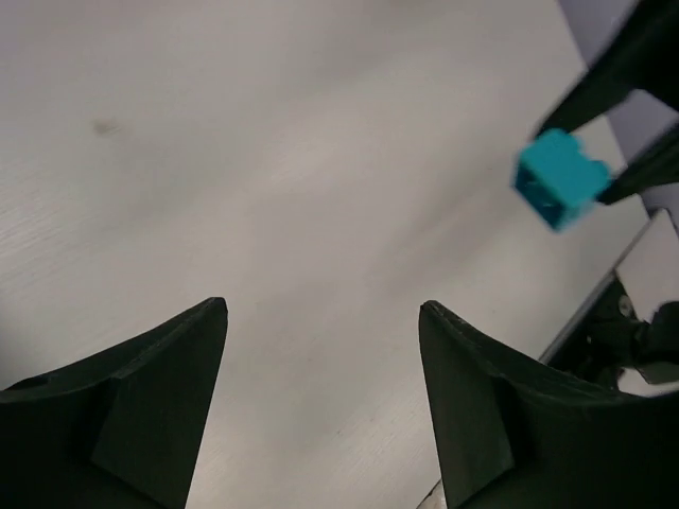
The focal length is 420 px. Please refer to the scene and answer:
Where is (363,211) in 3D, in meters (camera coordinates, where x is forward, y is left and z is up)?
(0.402, -0.027, 0.048)

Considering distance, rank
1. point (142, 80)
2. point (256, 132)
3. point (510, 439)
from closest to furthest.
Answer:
point (510, 439) < point (142, 80) < point (256, 132)

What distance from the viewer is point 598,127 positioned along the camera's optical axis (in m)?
0.599

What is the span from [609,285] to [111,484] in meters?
0.650

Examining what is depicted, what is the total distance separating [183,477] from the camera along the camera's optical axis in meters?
0.110

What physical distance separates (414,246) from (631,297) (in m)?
0.405

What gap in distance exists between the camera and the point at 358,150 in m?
0.404

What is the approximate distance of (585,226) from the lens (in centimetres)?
56.5

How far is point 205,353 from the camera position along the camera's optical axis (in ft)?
0.419

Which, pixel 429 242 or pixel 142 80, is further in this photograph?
pixel 429 242

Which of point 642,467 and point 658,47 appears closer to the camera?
point 642,467

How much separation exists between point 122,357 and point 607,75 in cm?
19.0

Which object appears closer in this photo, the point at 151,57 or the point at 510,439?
the point at 510,439

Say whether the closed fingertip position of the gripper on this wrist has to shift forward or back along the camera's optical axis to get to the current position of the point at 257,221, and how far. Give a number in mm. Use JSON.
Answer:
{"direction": "forward", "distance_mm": 203}

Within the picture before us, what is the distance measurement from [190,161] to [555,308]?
0.463m

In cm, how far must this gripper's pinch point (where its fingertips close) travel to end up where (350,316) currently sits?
24.1

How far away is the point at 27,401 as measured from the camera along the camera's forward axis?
0.057 m

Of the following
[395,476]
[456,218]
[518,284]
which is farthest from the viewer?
[518,284]

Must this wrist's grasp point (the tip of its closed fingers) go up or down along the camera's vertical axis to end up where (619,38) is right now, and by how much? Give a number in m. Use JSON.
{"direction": "up", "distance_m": 0.101}

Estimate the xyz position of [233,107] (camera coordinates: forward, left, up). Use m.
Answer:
(0.349, 0.086, 0.130)

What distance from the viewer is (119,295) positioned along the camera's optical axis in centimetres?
30.0

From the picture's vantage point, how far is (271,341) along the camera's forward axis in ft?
1.148

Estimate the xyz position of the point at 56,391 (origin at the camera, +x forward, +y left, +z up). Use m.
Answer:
(0.068, 0.046, -0.022)

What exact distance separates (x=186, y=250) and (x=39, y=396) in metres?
0.272

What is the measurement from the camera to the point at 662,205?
676 millimetres

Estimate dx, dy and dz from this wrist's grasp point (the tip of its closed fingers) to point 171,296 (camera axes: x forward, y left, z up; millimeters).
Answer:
(167, 120, -10)

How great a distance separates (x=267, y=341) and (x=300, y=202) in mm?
126
